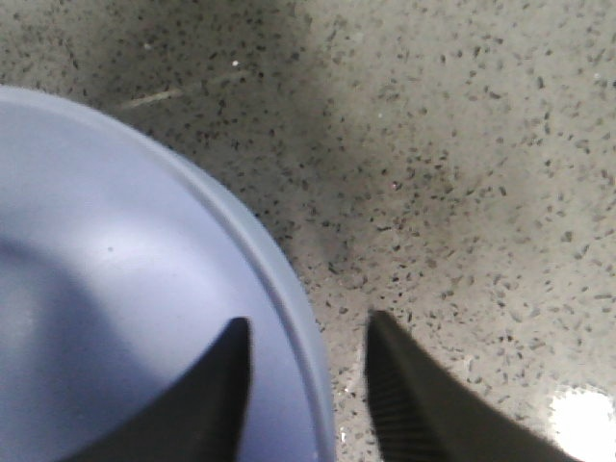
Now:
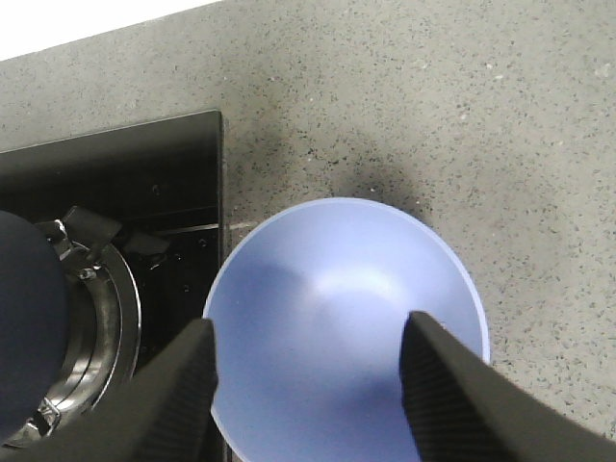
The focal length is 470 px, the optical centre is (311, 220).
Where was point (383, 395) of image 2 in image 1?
hidden
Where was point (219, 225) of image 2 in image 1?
out of view
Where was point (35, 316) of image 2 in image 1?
out of view
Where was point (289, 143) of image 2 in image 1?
out of view
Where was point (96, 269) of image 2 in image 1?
out of view
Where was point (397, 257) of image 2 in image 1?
[177, 197]
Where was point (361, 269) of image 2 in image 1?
[135, 218]
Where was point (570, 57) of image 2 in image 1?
out of view
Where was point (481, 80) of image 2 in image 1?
out of view
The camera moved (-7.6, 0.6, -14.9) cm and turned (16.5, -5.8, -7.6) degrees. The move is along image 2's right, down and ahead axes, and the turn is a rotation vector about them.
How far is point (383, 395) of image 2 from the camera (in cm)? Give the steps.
In image 1: hidden, so can't triangulate
Depth ≈ 28.3 cm
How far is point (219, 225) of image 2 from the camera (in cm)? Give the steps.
In image 1: out of view, so can't triangulate
Depth ≈ 35.1 cm
